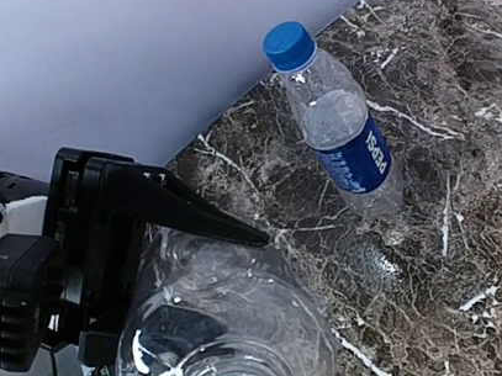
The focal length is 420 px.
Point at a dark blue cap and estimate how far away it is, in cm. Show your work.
Pixel: (290, 46)
Edge pixels: (268, 59), (310, 34)
Apparent size = sqrt((310 - 268)^2 + (59 - 34)^2) = 49 px
Real size ≈ 3.0 cm
Depth = focal length * real size / apparent size = 420 * 3.0 / 49 = 25.7 cm
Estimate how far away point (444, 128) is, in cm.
41.9
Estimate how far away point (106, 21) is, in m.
0.487
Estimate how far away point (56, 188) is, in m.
0.177
